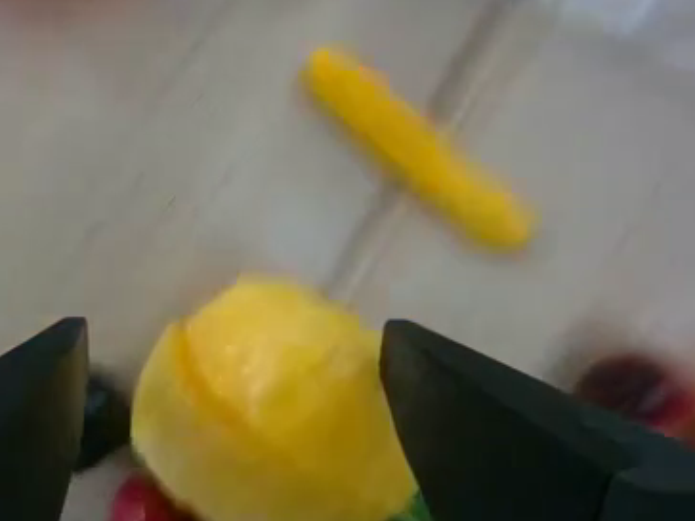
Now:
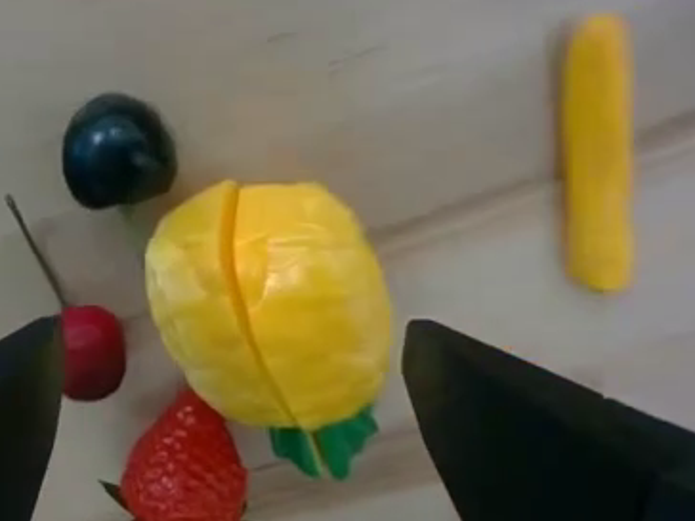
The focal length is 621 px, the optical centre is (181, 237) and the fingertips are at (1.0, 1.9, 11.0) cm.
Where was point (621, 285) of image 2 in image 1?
[530, 230]
